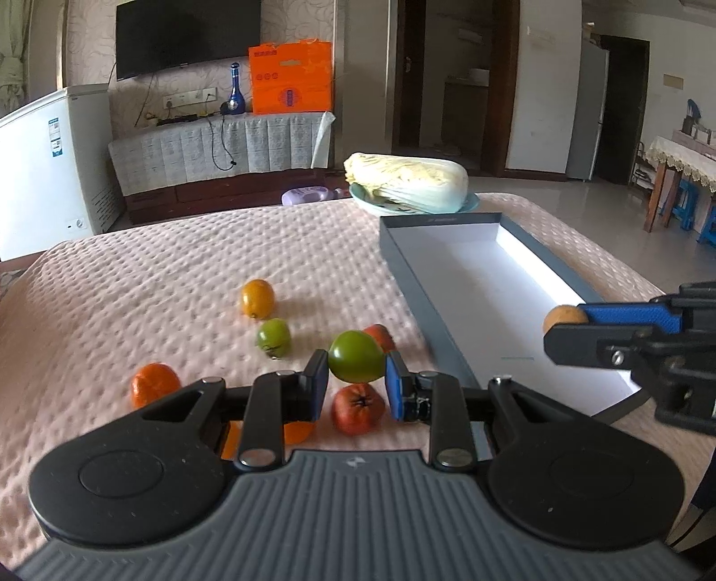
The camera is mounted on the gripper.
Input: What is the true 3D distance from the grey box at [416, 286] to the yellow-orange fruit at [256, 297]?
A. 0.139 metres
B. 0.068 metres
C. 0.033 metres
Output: A
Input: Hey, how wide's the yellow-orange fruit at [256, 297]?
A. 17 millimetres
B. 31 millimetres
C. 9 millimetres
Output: B
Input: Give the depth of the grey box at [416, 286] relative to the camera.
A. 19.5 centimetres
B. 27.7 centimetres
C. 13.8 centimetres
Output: B
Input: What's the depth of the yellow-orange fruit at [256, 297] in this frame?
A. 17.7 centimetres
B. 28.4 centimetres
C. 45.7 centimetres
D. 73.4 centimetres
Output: B
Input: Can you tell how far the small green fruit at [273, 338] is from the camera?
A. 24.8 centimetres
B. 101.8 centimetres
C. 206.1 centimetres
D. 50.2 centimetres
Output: A
